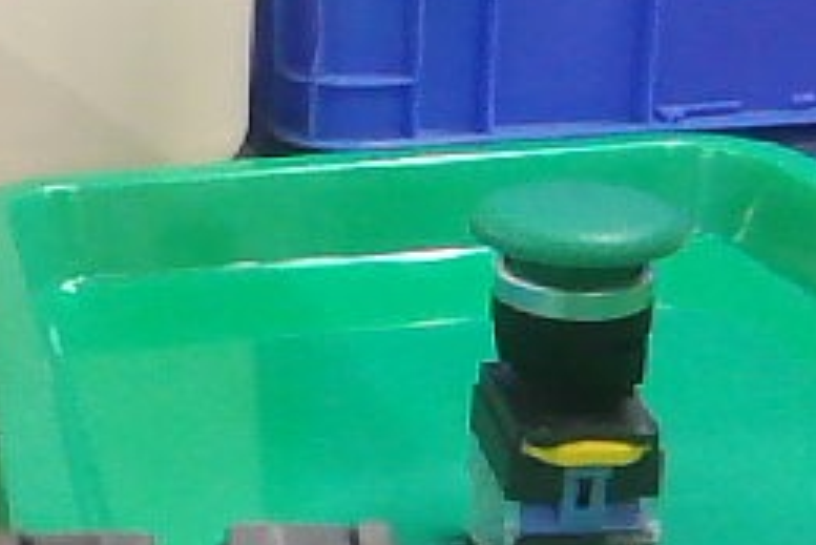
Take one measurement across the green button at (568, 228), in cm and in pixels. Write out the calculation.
True size ≈ 3.8 cm
Edge pixels: (474, 228), (691, 228)
Size in the image = 691 - 474 = 217 px
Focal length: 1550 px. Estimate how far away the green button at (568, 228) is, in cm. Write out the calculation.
Distance = focal length × true size / size in the image = 1550 × 3.8 / 217 = 27.1 cm
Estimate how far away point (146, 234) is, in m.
0.469
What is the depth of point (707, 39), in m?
0.598
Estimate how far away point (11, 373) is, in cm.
33.2
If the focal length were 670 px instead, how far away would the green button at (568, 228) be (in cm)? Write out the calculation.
Distance = focal length × true size / size in the image = 670 × 3.8 / 217 = 11.7 cm
